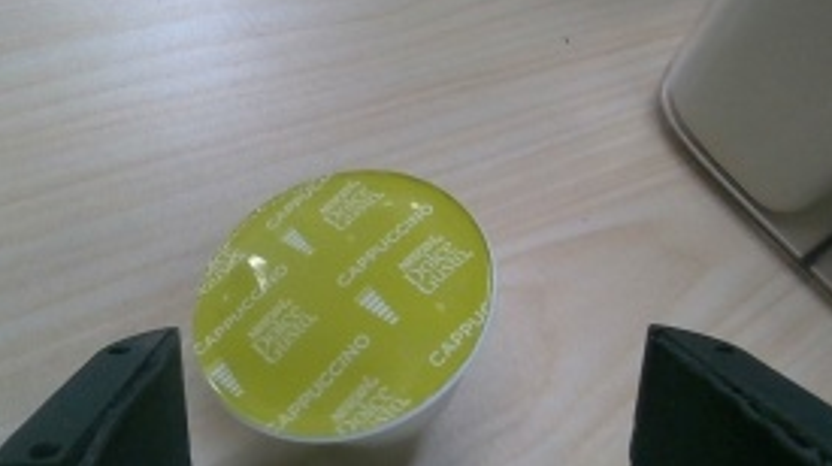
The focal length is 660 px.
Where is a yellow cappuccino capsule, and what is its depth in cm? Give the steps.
Location: (346, 295)
Opposite edges: (198, 307), (491, 307)
Size in pixels = 491 - 198 = 293 px
Actual size ≈ 5.3 cm
Depth = focal length · actual size / size in pixels = 660 · 5.3 / 293 = 11.9 cm
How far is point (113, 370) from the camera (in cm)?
8.3
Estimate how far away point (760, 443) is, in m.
0.073
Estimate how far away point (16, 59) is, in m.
0.180
